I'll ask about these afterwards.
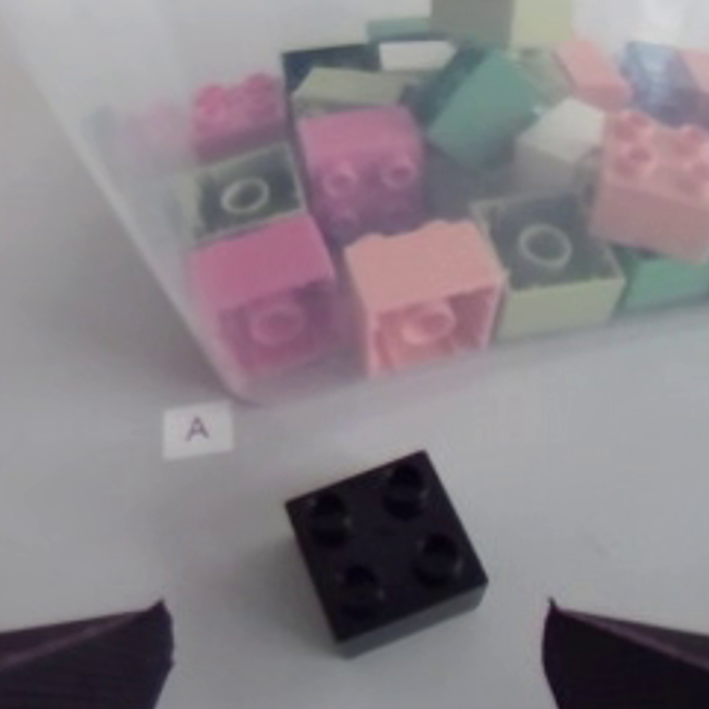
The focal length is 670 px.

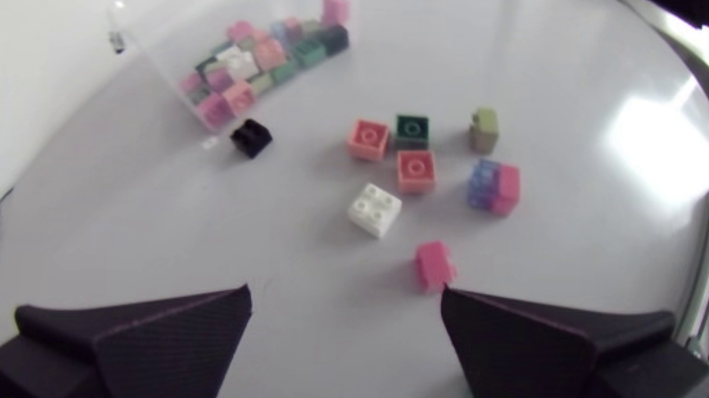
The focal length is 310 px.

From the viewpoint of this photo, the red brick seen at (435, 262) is 21 centimeters away.
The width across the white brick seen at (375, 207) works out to 4 centimeters.
